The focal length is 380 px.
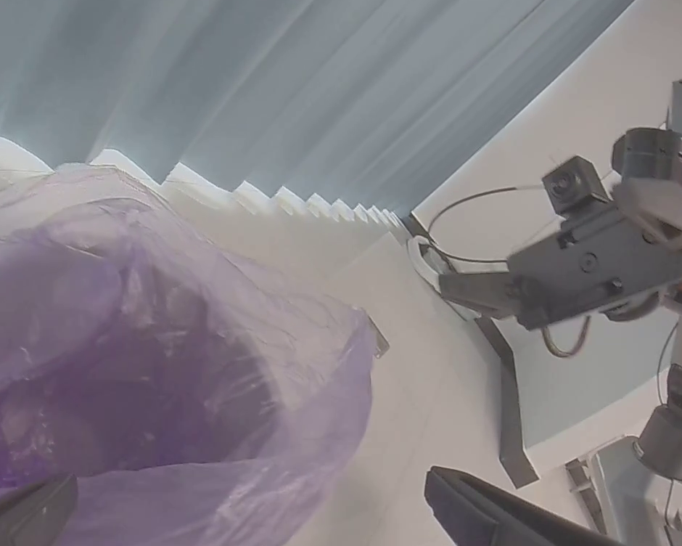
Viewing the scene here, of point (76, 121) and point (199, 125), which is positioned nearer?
point (76, 121)

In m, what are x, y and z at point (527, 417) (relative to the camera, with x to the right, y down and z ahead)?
(0.745, 0.540, 1.383)

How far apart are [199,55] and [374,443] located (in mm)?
791

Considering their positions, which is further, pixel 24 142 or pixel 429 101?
pixel 429 101

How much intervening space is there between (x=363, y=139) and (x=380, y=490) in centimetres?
94.1

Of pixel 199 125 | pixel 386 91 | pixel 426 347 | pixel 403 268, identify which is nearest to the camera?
pixel 199 125

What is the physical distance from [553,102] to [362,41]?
65.18 inches

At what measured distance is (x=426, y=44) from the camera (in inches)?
34.65

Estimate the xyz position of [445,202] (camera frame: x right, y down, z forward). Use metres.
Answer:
(0.604, -0.398, 2.187)

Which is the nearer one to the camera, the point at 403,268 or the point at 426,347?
the point at 426,347

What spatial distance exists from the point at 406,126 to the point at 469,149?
83.9 cm

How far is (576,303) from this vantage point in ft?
0.691

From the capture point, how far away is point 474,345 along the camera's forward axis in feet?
6.035

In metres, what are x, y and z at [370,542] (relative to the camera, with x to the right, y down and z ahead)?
(0.068, 0.428, 0.531)

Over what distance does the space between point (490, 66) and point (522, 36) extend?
153 millimetres

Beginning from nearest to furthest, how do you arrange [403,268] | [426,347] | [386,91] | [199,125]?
[199,125] < [386,91] < [426,347] < [403,268]

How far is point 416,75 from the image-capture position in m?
0.981

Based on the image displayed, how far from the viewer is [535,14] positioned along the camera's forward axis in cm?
105.6

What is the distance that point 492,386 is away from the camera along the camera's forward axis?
166.1 cm

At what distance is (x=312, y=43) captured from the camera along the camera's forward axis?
26.68 inches

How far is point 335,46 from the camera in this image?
2.333ft

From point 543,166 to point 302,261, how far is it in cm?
164.5

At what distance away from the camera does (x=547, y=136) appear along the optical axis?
194.1 cm
